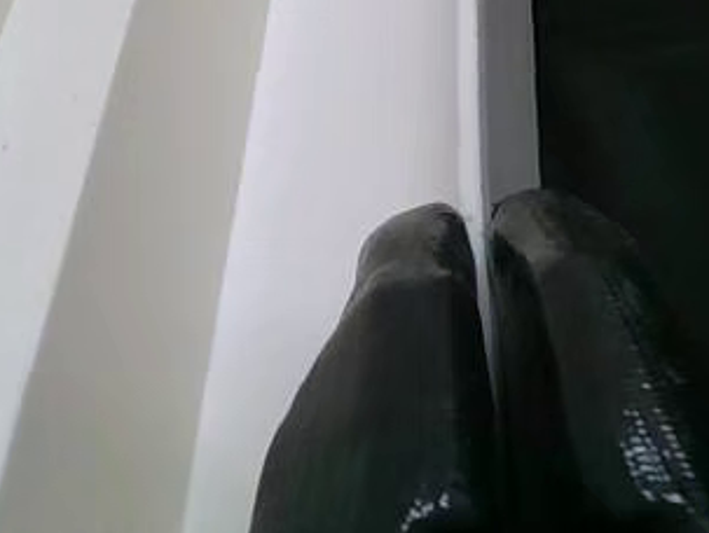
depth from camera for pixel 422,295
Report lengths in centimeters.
7.1 centimeters
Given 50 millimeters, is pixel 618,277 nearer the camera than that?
No
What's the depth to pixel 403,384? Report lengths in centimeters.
6.5 centimeters
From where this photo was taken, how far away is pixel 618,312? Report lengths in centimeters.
6.9 centimeters
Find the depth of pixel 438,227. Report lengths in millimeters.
91 millimeters
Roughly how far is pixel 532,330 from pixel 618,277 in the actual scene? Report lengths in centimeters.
0.9 centimeters
